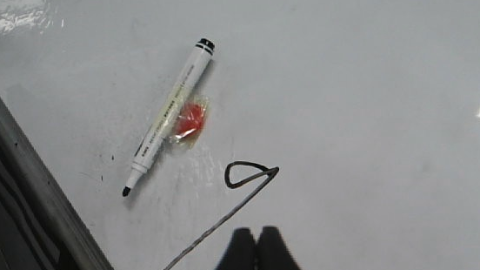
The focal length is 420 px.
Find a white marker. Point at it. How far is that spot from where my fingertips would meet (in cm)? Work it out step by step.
Where the fingertips would meet: pixel (261, 257), depth ≈ 11.7 cm
White marker: pixel (200, 57), depth ≈ 36.1 cm
Forward = object depth - fingertip depth = 36.1 - 11.7 = 24.4 cm
Right of the fingertips ≈ -5.1 cm
Down from the fingertips ≈ -10.3 cm
Total distance = √(forward² + right² + down²) = √(24.4² + (-5.1)² + (-10.3)²) = 27.0 cm
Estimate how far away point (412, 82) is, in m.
0.304
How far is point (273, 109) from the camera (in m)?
0.338
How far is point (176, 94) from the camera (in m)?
0.357
